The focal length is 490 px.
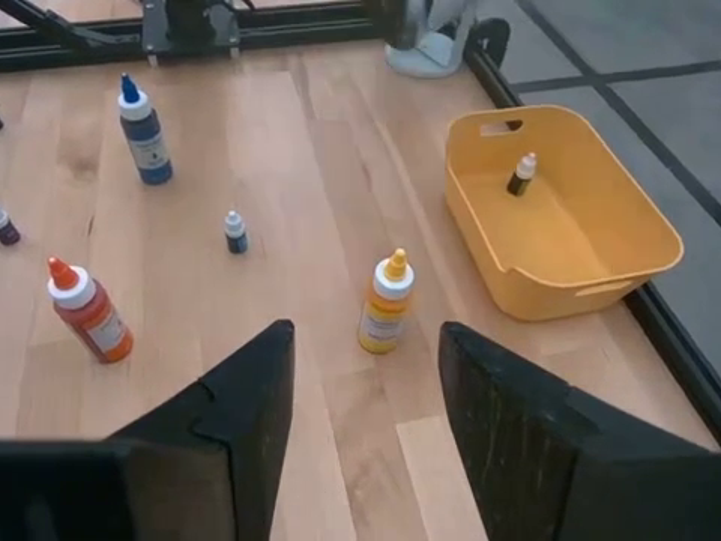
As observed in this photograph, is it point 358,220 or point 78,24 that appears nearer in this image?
point 358,220

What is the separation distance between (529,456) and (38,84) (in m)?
0.713

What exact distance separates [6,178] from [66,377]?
258 mm

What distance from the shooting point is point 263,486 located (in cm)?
7.9

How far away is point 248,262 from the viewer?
0.452 m

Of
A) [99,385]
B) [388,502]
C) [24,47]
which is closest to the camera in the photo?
[388,502]

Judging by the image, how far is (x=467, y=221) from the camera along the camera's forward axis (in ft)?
1.485

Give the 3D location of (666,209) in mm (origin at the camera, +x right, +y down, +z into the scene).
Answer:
(1045, -209, 1742)

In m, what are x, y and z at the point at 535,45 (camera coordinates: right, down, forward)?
(0.823, -1.063, 2.351)

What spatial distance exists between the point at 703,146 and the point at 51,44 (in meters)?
2.205

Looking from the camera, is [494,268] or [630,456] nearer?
[630,456]

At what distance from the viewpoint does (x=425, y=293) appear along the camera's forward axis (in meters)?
0.450

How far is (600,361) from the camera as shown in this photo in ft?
1.396

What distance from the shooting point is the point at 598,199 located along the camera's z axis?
0.467 metres

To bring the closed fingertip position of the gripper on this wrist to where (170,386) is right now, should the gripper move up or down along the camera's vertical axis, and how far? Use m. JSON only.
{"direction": "down", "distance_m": 0.075}

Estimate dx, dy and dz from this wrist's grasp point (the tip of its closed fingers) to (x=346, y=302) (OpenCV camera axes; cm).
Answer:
(-1.6, 1.1, 32.7)

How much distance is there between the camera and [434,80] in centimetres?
64.5

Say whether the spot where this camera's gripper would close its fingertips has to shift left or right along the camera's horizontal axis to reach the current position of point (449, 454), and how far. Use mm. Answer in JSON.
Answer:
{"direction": "right", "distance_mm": 64}

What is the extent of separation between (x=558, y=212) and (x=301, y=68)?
0.372 m

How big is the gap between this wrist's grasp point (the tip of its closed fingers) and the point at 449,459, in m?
0.292

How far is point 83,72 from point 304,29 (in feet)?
0.979

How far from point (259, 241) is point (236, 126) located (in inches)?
6.88

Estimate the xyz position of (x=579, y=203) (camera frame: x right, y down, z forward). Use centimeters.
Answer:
(21.3, -6.6, 49.2)

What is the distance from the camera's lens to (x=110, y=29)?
0.624 meters

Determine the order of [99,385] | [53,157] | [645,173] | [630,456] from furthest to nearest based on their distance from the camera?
[645,173] → [53,157] → [99,385] → [630,456]

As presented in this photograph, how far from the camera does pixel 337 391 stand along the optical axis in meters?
0.389

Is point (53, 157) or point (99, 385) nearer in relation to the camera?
point (99, 385)
